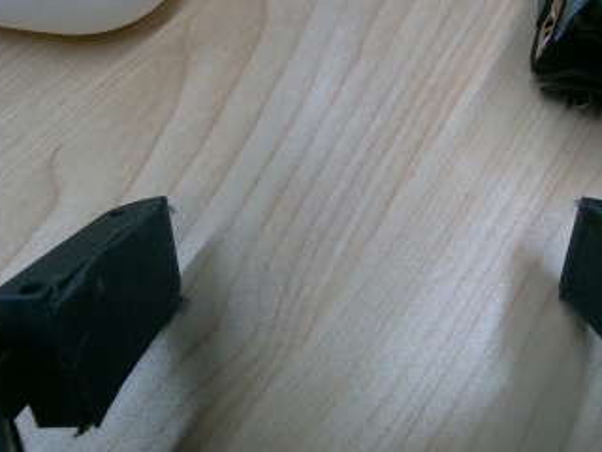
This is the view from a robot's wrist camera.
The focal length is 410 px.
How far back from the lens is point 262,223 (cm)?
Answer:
Around 10.6 centimeters.
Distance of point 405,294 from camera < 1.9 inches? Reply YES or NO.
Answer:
NO
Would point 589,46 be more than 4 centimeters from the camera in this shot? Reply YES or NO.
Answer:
YES
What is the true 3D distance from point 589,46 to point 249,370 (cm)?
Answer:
Looks like 11.5 centimeters.
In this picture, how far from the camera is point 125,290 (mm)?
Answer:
Maybe 73 millimeters.
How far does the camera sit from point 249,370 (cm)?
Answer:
That's 9.3 centimeters.
